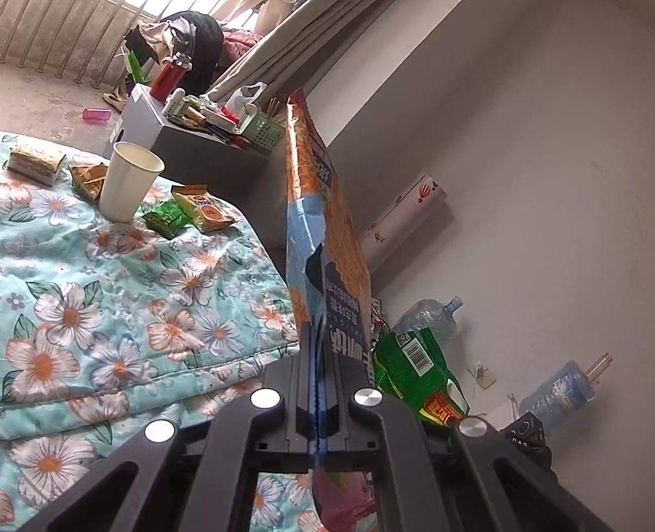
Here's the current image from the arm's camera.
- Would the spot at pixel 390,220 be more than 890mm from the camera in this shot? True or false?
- true
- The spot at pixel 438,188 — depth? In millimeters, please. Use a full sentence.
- Along the camera's viewing axis, the spot at pixel 438,188 is 1506mm out.
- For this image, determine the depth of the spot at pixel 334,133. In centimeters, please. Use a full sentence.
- The spot at pixel 334,133 sits 134.7cm from the camera.
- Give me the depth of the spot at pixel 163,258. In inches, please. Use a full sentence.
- The range from the camera to the spot at pixel 163,258 is 14.7in.
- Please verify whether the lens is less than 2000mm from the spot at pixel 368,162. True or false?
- true
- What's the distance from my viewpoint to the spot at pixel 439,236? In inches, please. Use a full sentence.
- The spot at pixel 439,236 lies at roughly 67.9in from the camera.
